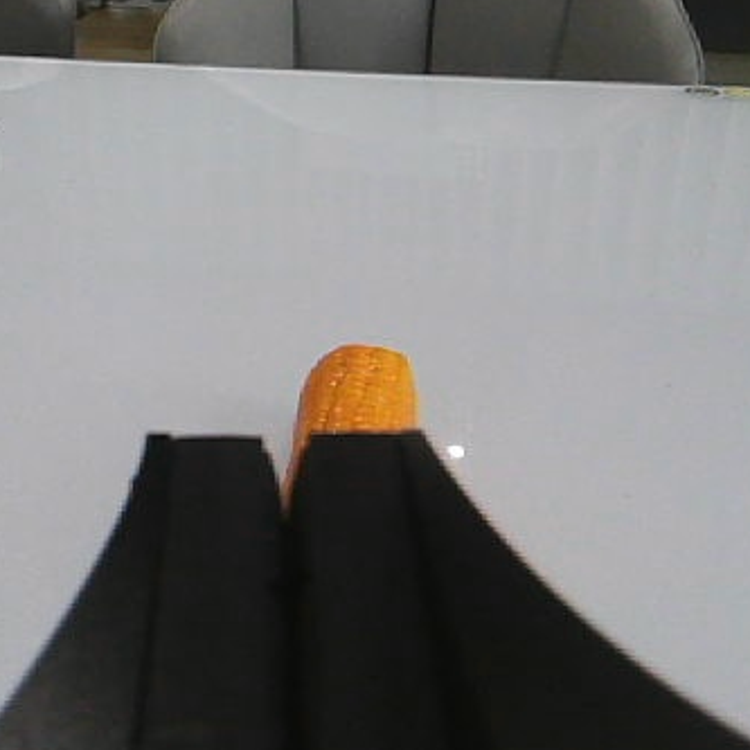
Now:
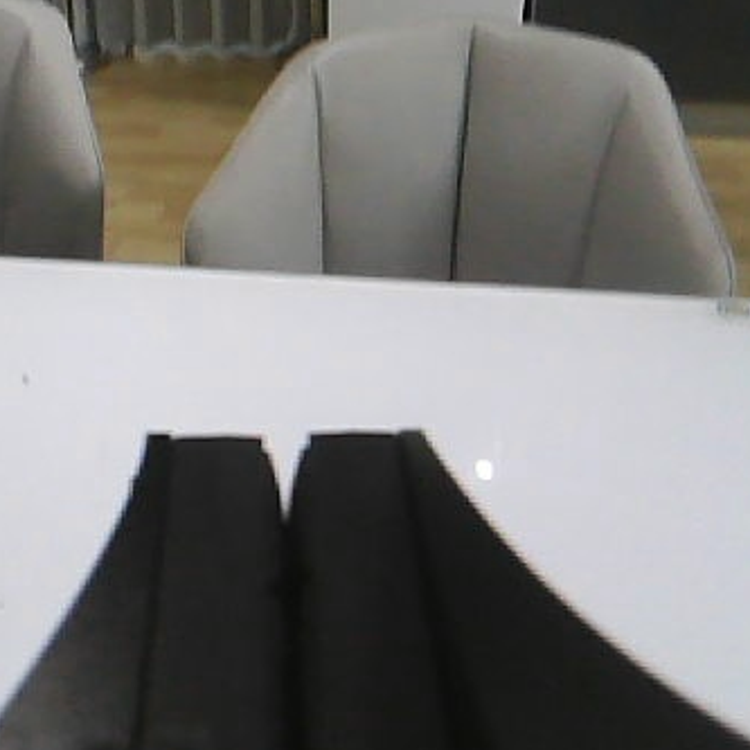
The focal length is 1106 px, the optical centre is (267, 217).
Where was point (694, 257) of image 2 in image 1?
[663, 53]
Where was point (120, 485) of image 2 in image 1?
[87, 201]
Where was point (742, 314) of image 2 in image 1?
[710, 93]
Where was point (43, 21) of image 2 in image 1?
out of view
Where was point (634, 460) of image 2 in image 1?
[601, 188]
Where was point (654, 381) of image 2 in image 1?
[623, 137]
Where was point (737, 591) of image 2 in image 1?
[702, 271]
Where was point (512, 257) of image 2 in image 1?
[484, 73]
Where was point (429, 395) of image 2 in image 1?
[399, 145]
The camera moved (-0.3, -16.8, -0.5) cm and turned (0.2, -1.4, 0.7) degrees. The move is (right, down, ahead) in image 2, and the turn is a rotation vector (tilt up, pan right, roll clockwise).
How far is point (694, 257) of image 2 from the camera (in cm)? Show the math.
Match in image 1: (663, 53)
Lens distortion: small
With the camera's turn undone = (663, 53) rotated by (-0.2, 1.4, -0.7) degrees = (692, 50)
Disparity in y = 50 - 257 = -207 px
Pixels from centre = 50 - 217 = -167 px
Depth = (focal length · move down - pixels from centre · move ahead) / disparity = (1106 · (-16.8) - (-167) · (-0.5)) / (-207) = (-18580.8 - 83.5) / (-207) = -18664.3 / (-207) = 90.2 cm
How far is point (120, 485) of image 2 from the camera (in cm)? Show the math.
Match in image 1: (87, 201)
Lens distortion: small
With the camera's turn undone = (87, 201) rotated by (-0.2, 1.4, -0.7) degrees = (114, 207)
Disparity in y = 207 - 485 = -278 px
Pixels from centre = 207 - 217 = -10 px
Depth = (focal length · move down - pixels from centre · move ahead) / disparity = (1106 · (-16.8) - (-10) · (-0.5)) / (-278) = (-18580.8 - 5) / (-278) = -18585.8 / (-278) = 66.9 cm
